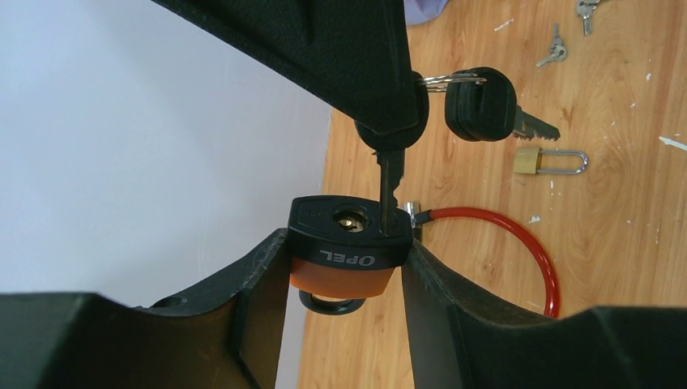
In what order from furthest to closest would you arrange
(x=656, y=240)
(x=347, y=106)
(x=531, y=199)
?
(x=531, y=199), (x=656, y=240), (x=347, y=106)

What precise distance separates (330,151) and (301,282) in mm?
644

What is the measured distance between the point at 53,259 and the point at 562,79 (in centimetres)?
73.9

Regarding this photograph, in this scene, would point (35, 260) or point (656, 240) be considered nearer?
point (656, 240)

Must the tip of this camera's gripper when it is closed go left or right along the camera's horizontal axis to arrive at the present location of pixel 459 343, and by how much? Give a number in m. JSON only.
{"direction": "right", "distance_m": 0.021}

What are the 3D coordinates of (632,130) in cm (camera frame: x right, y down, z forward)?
(26.3, -6.3, 32.2)

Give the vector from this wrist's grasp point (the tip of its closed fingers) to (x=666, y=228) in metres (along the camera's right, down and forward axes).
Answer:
(0.271, 0.007, 0.146)

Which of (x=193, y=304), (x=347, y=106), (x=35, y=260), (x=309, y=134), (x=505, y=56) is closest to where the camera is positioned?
(x=193, y=304)

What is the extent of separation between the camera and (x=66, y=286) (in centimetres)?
54.1

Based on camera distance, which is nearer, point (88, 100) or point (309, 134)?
point (88, 100)

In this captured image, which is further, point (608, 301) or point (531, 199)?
point (531, 199)

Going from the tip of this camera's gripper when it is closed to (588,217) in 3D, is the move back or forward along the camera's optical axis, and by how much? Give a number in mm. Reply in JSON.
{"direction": "forward", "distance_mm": 194}

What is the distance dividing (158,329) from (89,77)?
2.156 feet

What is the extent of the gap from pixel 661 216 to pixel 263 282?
1.170 feet

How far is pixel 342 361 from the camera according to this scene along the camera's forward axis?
2.124 ft

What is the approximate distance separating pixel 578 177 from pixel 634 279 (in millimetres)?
106

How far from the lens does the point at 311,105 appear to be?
756 mm

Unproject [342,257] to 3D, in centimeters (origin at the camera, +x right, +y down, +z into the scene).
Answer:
(-0.3, 2.1, 12.2)

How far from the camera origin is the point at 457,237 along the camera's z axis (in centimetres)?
47.0

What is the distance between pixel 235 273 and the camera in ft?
0.32

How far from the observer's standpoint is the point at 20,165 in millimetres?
505

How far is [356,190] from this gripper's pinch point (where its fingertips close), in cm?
52.3

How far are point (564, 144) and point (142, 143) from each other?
0.62 meters

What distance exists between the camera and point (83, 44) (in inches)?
20.99

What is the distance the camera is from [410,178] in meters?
0.56

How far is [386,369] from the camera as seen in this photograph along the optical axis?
551mm

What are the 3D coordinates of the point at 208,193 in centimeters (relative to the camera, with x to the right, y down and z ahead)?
(-26.2, -0.9, 64.9)
